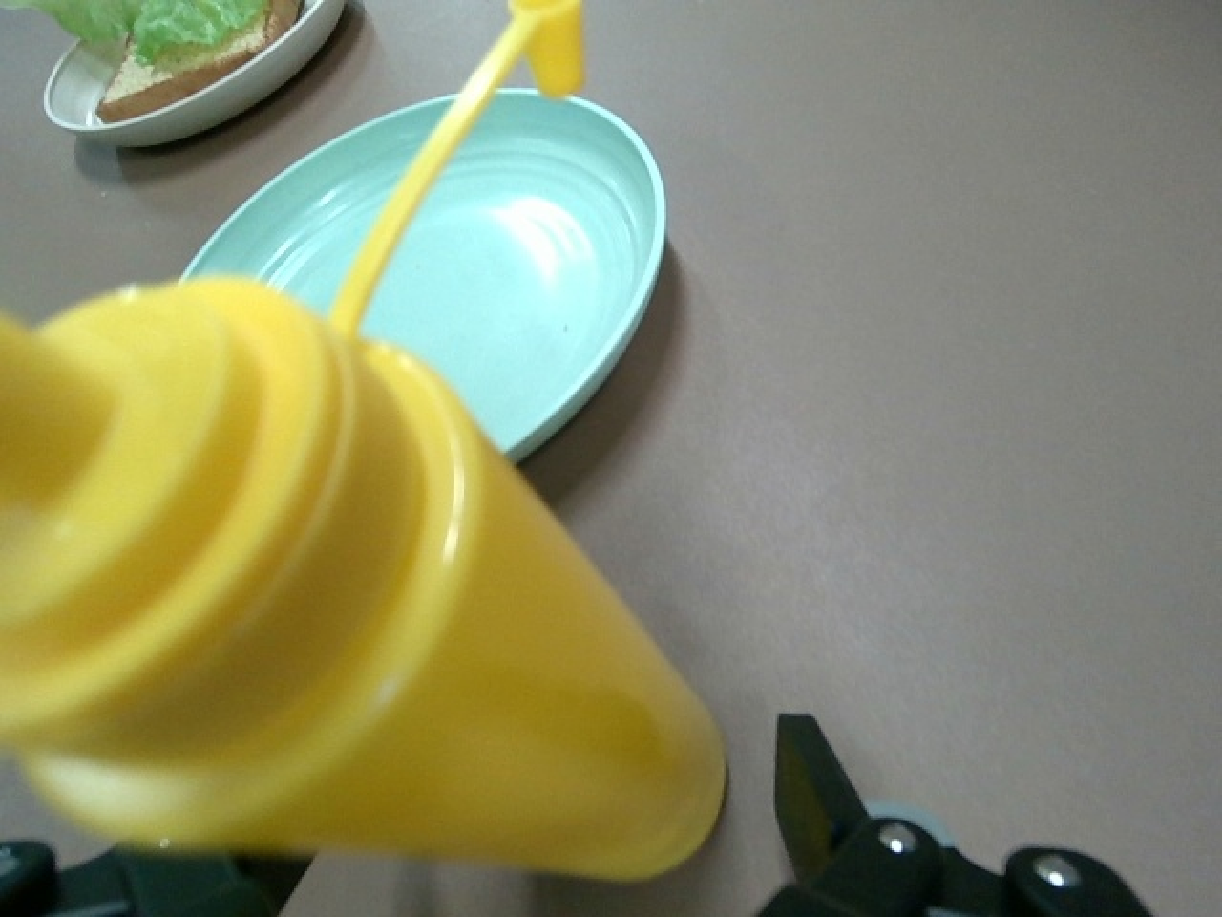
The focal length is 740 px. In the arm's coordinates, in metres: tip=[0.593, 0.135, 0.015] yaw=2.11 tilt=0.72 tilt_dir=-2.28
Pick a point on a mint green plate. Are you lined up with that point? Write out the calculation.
Mint green plate: pixel (520, 277)
Going straight down, the gripper lands at: (567, 731)
Gap right in the picture ≈ -0.027 m
Gap up in the picture ≈ 0.164 m
Picture right, in the arm's axes = (cos(yaw), sin(yaw)) = (cos(2.11), sin(2.11)) = (-0.513, 0.858)
Picture up, in the arm's axes = (-sin(yaw), cos(yaw)) = (-0.858, -0.513)
Move = gap right × picture right + gap up × picture up = -0.027 × (-0.513, 0.858) + 0.164 × (-0.858, -0.513) = (-0.127, -0.107) m
Target = tip + move = (0.593, 0.135) + (-0.127, -0.107) = (0.466, 0.028) m
Length of the move = √((-0.127)² + (-0.107)²) = 0.166 m
Lined up (within 0.02 m)? 0.166 ≥ 0.02, so no
